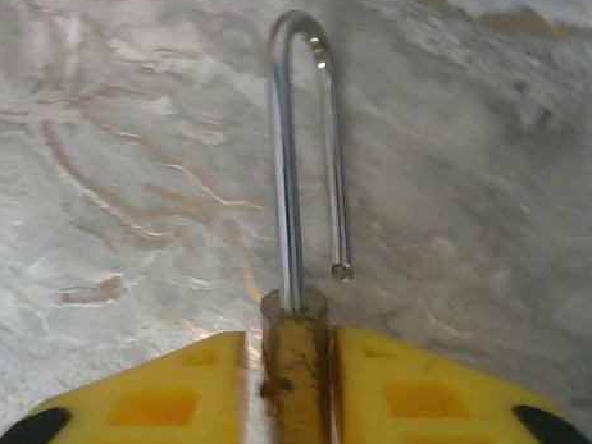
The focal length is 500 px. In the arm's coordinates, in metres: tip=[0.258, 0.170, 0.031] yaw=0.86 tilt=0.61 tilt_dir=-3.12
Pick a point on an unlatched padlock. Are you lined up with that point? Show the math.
Unlatched padlock: pixel (285, 229)
Where the gripper would land, going straight down: (291, 354)
Offset right in the image ≈ -0.005 m
Offset up in the image ≈ 0.022 m
Image right, in the arm's axes = (cos(yaw), sin(yaw)) = (cos(0.86), sin(0.86)) = (0.652, 0.758)
Image up, in the arm's axes = (-sin(yaw), cos(yaw)) = (-0.758, 0.652)
Move = offset right × image right + offset up × image up = -0.005 × (0.652, 0.758) + 0.022 × (-0.758, 0.652) = (-0.020, 0.011) m
Goal = tip + move = (0.258, 0.170) + (-0.020, 0.011) = (0.238, 0.181) m
Length of the move = √((-0.020)² + 0.011²) = 0.023 m
Lined up (within 0.02 m)? 0.023 ≥ 0.02, so no
